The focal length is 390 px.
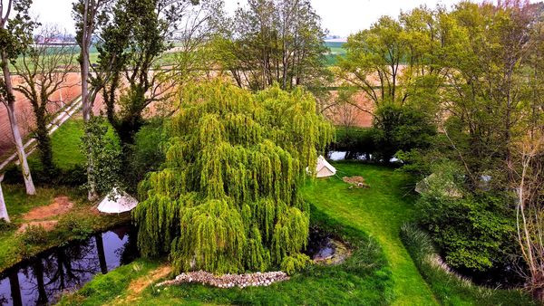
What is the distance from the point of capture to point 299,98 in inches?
585

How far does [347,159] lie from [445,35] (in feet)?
32.7

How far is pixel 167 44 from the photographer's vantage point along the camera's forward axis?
21953 mm

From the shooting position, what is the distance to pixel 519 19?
1555 centimetres

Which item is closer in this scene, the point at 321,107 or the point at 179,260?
the point at 179,260

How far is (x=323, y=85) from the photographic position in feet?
88.1

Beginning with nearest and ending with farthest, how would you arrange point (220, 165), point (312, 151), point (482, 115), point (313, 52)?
point (220, 165), point (312, 151), point (482, 115), point (313, 52)

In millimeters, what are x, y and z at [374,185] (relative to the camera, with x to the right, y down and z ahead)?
(5811, 1818, 21797)

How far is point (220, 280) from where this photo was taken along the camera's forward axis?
40.1ft

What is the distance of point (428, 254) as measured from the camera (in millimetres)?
14531

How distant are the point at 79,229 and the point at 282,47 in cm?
1574

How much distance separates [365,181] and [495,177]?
303 inches

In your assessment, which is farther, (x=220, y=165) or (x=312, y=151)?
(x=312, y=151)

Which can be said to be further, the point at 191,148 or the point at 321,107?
the point at 321,107

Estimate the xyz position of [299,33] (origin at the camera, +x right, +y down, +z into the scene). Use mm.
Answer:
(1718, -7409, 23984)

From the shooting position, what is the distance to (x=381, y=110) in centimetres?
2489

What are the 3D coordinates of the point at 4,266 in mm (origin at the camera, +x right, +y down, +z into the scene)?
(-9701, 4134, 14023)

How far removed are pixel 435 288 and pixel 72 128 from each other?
25.8 m

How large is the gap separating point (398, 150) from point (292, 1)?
11.0 meters

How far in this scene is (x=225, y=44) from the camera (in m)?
25.1

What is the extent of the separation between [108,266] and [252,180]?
722cm

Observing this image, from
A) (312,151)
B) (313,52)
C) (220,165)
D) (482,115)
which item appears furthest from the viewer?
(313,52)

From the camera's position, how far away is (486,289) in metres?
12.8
